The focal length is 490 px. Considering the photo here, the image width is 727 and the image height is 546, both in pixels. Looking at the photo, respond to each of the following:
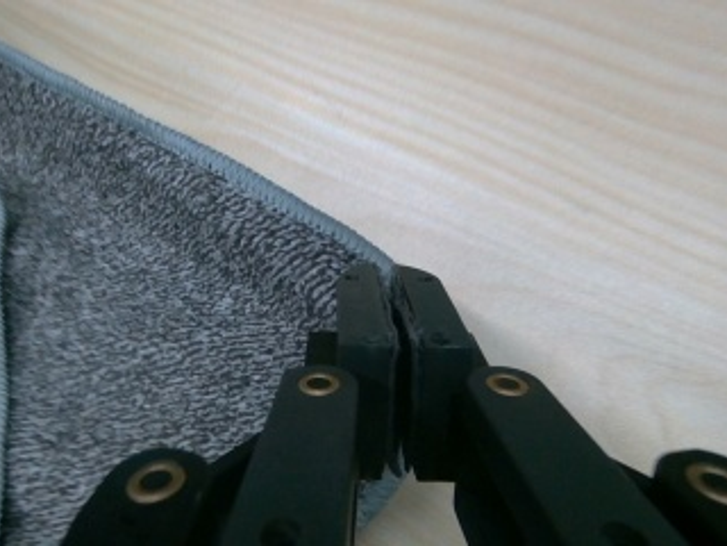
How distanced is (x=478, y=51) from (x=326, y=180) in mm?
75

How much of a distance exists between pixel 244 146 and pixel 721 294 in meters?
0.153

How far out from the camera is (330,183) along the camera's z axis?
16.3cm

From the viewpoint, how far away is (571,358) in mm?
137

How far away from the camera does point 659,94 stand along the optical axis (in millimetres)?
167

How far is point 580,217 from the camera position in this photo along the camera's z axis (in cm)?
15.3

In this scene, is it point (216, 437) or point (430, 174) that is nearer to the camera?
point (216, 437)

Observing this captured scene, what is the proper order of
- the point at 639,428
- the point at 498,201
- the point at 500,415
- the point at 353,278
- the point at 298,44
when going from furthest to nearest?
the point at 298,44, the point at 498,201, the point at 639,428, the point at 353,278, the point at 500,415

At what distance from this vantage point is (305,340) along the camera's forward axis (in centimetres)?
12.9

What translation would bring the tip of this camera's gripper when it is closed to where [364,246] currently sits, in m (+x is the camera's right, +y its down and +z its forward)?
(-0.004, -0.015, 0.015)

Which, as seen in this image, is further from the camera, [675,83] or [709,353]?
[675,83]

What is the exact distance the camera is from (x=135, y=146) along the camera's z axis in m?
0.155

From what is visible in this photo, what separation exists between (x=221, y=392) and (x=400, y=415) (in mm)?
58

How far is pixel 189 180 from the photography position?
146 mm

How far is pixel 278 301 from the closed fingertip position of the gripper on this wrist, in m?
0.035

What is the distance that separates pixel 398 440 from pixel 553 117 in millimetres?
128

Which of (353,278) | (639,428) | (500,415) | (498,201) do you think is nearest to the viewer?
(500,415)

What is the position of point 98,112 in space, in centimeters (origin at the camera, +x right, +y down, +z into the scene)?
(-8.8, -5.3, 15.9)

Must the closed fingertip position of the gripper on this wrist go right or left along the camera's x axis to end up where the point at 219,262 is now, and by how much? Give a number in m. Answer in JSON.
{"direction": "left", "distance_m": 0.046}

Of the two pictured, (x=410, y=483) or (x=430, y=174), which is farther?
(x=430, y=174)

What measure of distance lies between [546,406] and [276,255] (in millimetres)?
86

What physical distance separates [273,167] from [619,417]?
12.7cm

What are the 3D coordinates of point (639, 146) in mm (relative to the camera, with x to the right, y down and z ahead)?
(88, -40, 161)

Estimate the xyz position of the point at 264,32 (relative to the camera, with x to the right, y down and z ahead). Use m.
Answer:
(-0.039, -0.094, 0.190)

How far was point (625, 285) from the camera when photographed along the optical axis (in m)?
0.144

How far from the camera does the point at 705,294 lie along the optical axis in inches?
5.56

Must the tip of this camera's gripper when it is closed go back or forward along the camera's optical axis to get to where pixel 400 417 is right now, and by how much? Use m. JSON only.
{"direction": "back", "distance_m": 0.027}
